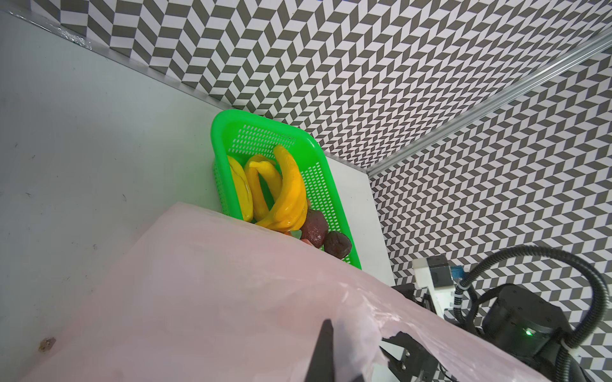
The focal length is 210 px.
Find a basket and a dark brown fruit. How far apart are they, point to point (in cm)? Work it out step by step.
Basket: at (245, 134), depth: about 40.6 cm
Dark brown fruit: at (338, 245), depth: about 44.9 cm
Gap in the image plane: about 27.3 cm
Depth gap = 44.9 - 40.6 = 4.3 cm
Total distance = sqrt(gap in the image plane^2 + depth gap^2) = sqrt(27.3^2 + 4.3^2) = 27.6 cm
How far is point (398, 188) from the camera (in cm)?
86.4
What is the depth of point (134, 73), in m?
0.368
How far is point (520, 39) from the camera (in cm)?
49.5
